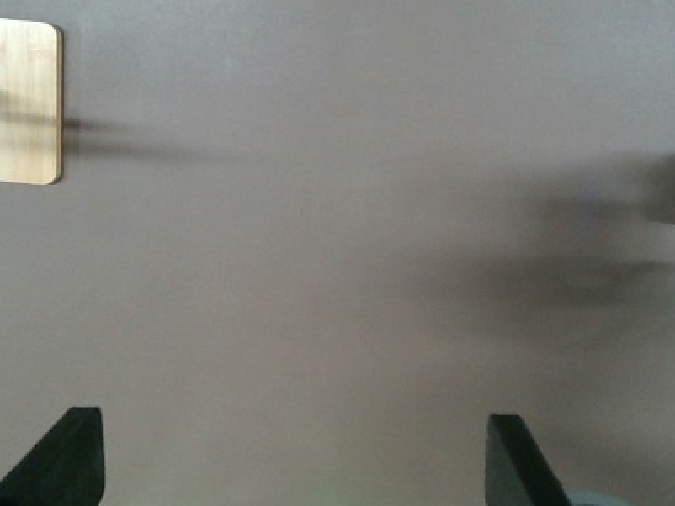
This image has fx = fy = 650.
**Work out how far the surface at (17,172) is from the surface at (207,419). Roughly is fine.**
Approx. 13 in.

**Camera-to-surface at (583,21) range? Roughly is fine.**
Approx. 24 in.

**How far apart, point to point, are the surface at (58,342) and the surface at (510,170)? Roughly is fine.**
Approx. 20 in.

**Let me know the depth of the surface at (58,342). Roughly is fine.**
Approx. 28 in.

